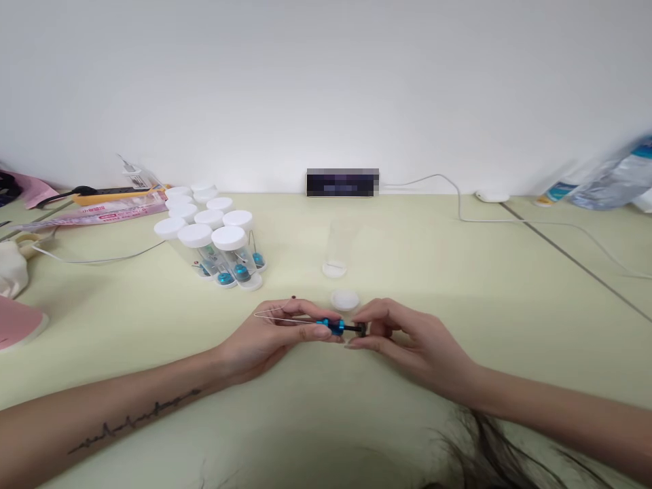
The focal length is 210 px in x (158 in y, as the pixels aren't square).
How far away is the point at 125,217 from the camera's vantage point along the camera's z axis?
1.306ft

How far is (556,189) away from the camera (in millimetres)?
485

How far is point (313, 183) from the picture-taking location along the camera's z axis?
0.46m

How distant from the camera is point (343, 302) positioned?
28.4 centimetres

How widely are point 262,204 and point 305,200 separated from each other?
0.09m

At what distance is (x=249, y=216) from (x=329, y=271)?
0.16 m

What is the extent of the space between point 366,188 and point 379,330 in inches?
14.34

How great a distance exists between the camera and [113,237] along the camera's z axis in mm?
359

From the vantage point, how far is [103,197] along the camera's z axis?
43.0cm

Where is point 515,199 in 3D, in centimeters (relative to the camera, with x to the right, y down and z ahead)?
(39.9, -13.0, 53.4)

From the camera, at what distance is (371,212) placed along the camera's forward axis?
0.43 meters

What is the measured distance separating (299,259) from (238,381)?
203 millimetres

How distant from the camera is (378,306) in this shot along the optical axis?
20.4cm

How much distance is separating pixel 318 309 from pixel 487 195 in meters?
0.52

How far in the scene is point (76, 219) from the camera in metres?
0.36

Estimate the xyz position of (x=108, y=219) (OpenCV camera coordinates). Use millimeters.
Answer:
(-457, -69, 383)

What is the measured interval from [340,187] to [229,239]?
0.33m

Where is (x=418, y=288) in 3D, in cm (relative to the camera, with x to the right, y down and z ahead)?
(13.1, 8.5, 34.2)
